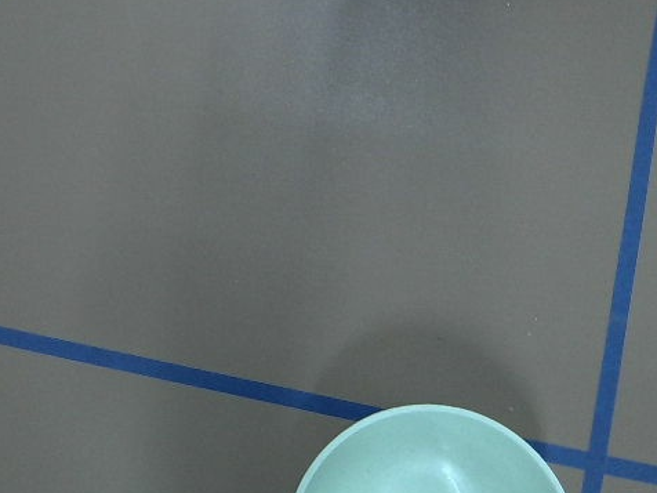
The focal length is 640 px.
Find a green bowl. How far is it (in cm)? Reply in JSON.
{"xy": [435, 475], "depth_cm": 34.4}
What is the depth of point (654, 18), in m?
0.372
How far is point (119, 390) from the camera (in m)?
0.362
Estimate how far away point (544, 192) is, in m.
0.364
